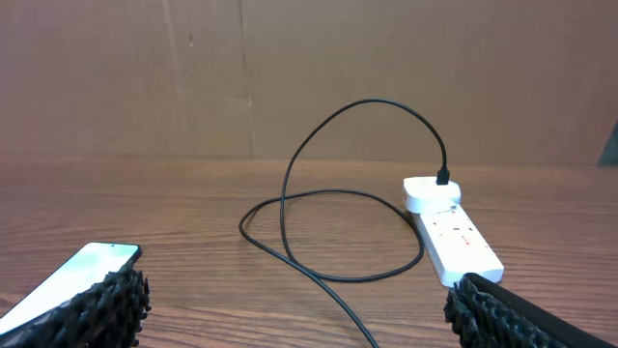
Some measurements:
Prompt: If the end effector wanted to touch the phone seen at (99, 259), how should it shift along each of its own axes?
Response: left: 24.3 centimetres / down: 17.3 centimetres / forward: 21.5 centimetres

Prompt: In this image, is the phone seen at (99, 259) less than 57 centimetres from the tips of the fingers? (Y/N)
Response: Y

